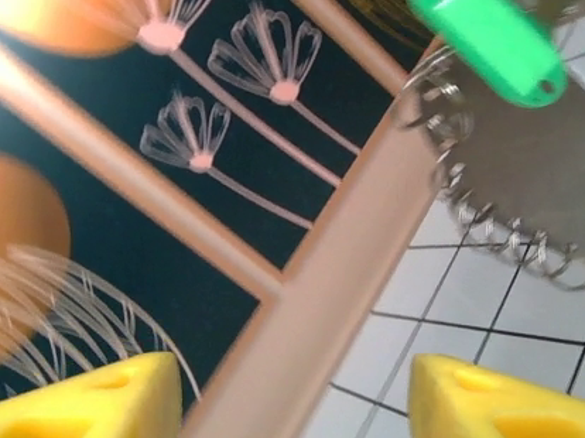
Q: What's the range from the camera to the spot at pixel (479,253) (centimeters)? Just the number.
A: 61.4
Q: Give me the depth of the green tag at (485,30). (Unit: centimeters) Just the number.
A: 13.8
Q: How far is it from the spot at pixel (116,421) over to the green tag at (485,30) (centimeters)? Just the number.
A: 12.2
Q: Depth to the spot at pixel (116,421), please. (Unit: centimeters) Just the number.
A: 7.0
